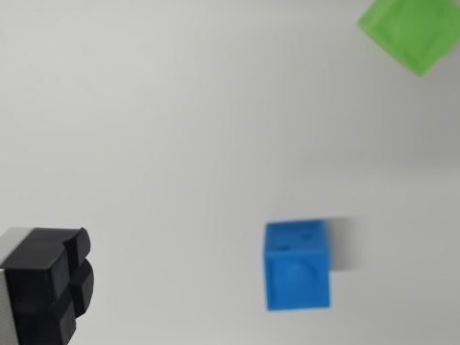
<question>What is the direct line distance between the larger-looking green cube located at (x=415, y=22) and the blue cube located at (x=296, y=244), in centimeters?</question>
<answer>About 20.2 cm, straight-line.</answer>
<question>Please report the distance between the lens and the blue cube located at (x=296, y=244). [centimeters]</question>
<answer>It's 40.7 cm away.</answer>
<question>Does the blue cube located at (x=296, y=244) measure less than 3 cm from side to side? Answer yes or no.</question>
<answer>no</answer>
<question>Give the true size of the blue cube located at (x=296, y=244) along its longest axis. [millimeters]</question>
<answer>I'd put the blue cube located at (x=296, y=244) at 74 mm.</answer>
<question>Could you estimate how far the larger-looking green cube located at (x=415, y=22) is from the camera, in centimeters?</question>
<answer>It's 35.1 cm away.</answer>
